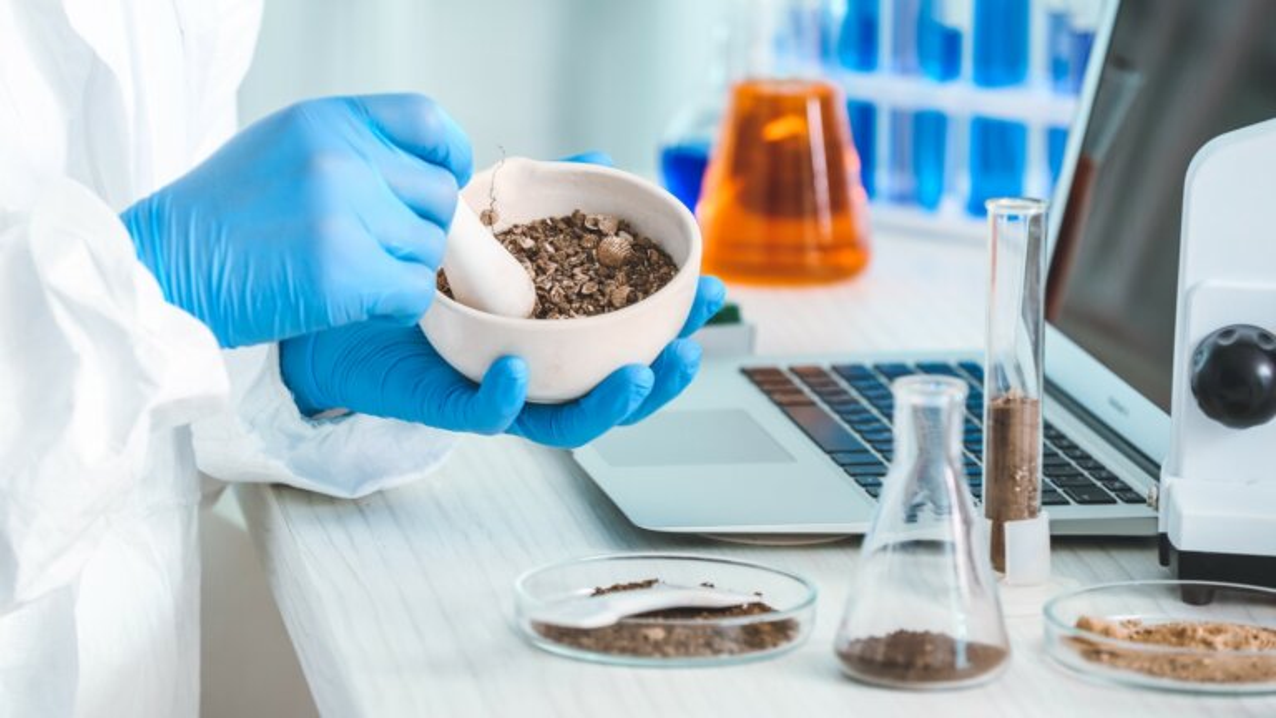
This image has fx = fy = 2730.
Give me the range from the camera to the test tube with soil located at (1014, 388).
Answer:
Roughly 98.2 cm from the viewpoint.
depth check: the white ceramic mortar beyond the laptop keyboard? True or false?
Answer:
False
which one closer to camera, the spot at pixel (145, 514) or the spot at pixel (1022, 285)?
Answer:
I'd say the spot at pixel (1022, 285).
